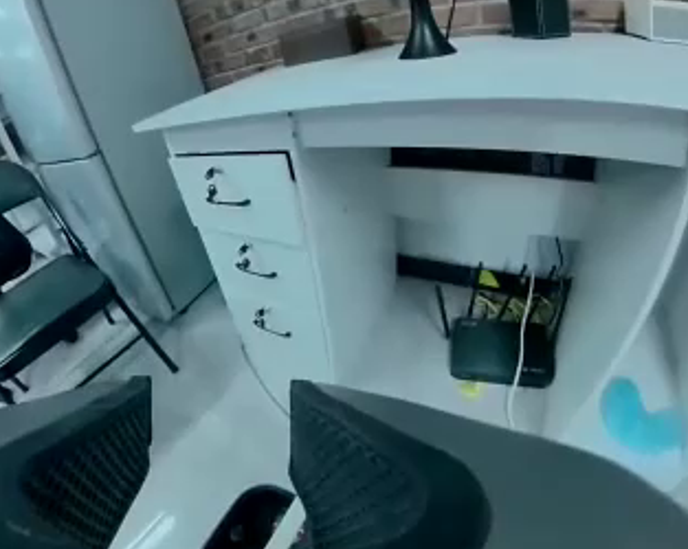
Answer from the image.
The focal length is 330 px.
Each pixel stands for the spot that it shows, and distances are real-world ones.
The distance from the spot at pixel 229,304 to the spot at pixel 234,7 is 96.5 centimeters.
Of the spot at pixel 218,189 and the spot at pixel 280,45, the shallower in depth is the spot at pixel 218,189.
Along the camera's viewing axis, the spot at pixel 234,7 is 83.5 centimeters out.
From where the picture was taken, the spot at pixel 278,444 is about 79.5 centimeters away.
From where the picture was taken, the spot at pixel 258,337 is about 92.9 centimeters away.
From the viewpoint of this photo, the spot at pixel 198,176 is 59.9 centimeters away.
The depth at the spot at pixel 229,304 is 89.8 centimeters.
